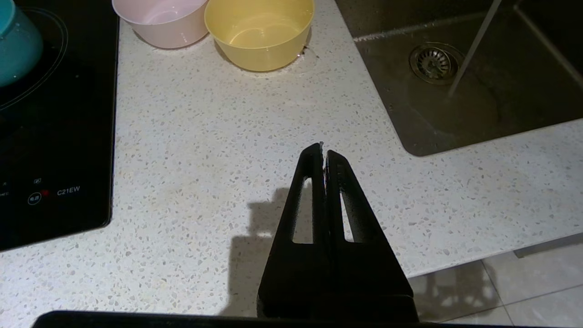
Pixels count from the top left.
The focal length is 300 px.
> Determine whether the blue bowl at <16, 41> is positioned at a distance of less than 30 inches from the camera. (Y/N)
Y
> Estimate the distance from the camera to point <371, 163>. A rough figure will do. Don't use digits.
Twelve inches
> Is point <246, 75> at less than 6 inches from the camera? (Y/N)
N
> Find the depth of the hob at <55, 137>. A rough figure will do. Don't use digits.
Twelve inches
> Which of these two is further from the camera: point <114, 226>, point <514, 278>?
Point <514, 278>
> Can you tell how far point <237, 296> is from the camera? A rough figure will do. Don't use digits.
Ten inches
> Quick one: depth of point <181, 93>? A rough figure will do. Don't use digits.
Thirteen inches
